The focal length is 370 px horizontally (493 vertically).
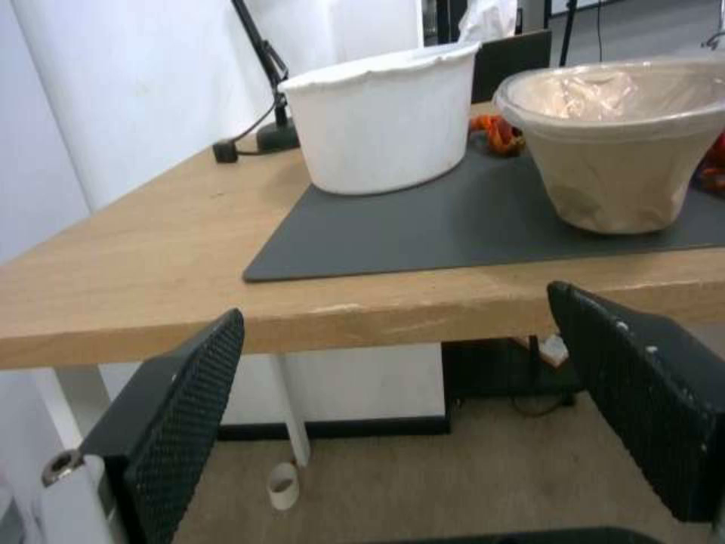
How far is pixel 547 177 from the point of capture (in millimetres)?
233

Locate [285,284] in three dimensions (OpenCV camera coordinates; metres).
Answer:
(-0.055, 0.005, 0.260)

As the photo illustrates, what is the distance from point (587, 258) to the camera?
22.2 cm

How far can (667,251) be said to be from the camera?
0.212 m

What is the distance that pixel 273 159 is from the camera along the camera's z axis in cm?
58.8

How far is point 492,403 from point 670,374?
1.185m

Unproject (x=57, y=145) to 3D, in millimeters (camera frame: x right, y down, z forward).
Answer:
(-719, -231, 853)

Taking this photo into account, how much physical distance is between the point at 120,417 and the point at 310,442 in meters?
1.156

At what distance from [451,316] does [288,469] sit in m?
0.968

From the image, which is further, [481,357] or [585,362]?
[481,357]

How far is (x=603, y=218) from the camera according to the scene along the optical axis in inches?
8.75

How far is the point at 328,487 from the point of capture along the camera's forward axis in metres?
1.036

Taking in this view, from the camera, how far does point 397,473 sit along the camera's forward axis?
1035mm

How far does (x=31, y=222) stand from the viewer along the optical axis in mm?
790

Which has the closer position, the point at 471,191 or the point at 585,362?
the point at 585,362

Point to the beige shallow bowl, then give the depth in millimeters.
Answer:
(624,143), 181 millimeters

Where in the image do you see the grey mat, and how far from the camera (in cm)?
(423, 234), 28.3 cm

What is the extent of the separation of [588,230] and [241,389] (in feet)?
3.662

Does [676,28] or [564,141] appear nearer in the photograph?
[564,141]
